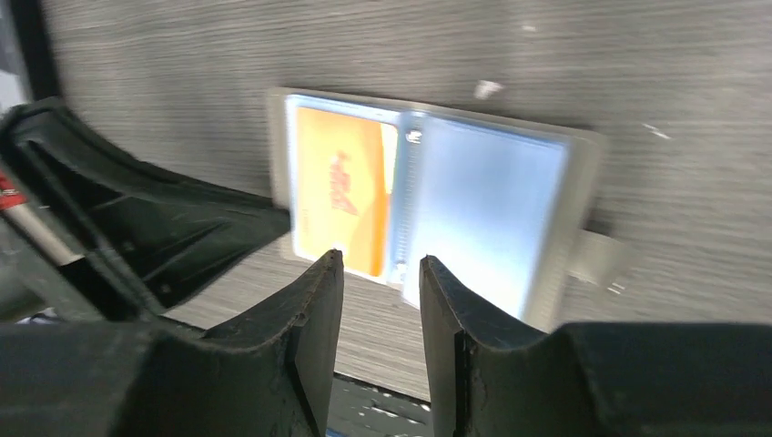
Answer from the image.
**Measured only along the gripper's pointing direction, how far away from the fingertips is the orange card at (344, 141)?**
69 millimeters.

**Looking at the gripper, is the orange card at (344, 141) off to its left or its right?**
Left.

